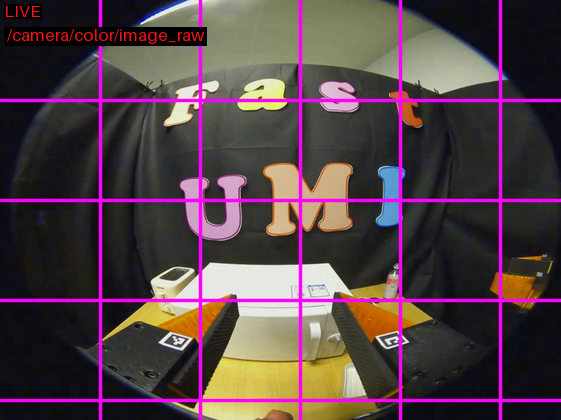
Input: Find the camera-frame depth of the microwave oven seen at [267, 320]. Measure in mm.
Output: 291
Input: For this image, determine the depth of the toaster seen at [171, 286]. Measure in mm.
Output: 526
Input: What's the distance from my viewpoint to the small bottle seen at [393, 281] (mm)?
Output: 571
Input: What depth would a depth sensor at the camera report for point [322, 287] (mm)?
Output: 398
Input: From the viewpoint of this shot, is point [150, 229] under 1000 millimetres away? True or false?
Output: true
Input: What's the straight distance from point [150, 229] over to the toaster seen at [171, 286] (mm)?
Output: 384
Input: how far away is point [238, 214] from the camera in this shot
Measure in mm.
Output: 741
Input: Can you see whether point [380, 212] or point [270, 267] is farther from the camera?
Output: point [380, 212]
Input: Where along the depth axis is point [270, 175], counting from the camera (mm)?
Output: 724
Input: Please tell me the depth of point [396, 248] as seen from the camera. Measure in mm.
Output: 706
